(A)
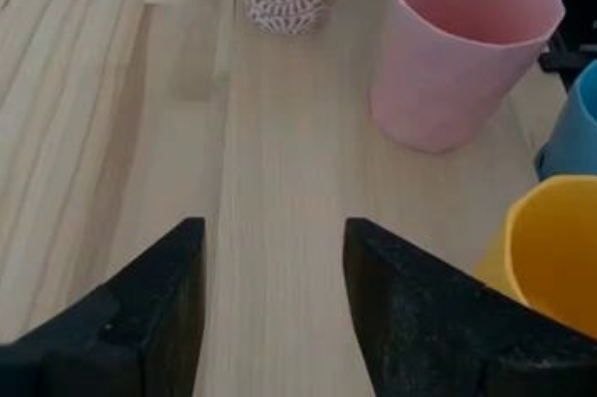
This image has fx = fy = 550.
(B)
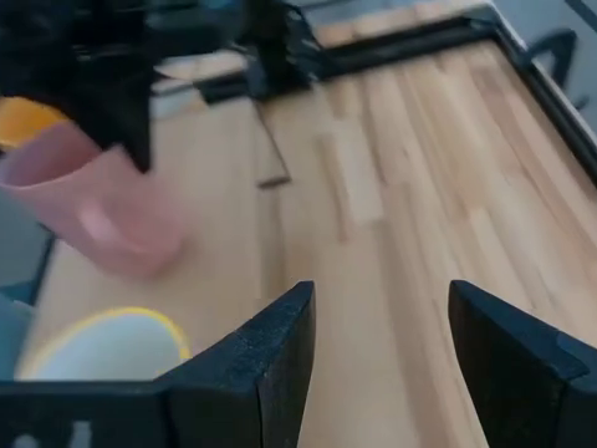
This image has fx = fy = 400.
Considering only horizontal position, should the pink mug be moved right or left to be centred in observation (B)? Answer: right
